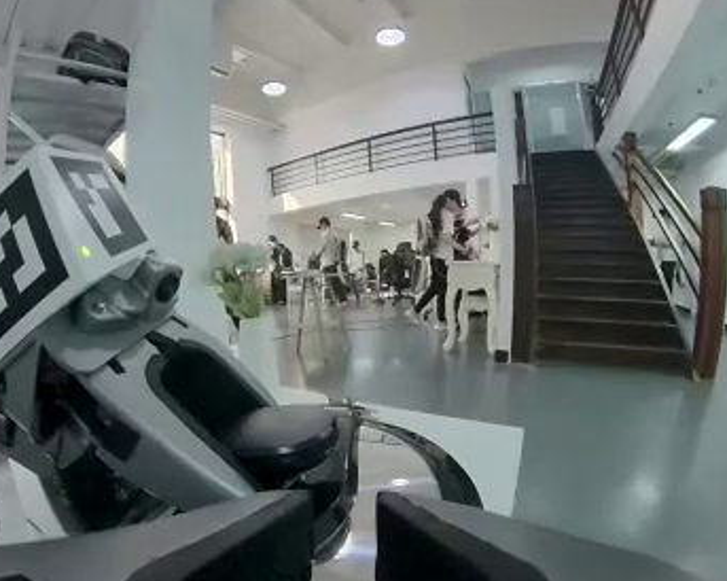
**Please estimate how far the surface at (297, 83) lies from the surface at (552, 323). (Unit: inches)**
308.0 inches

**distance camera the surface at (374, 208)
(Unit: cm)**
713.0 centimeters

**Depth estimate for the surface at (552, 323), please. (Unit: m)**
2.418 meters

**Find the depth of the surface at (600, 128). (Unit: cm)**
450.4 centimeters

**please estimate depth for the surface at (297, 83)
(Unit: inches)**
285.5 inches

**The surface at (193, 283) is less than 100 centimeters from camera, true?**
yep

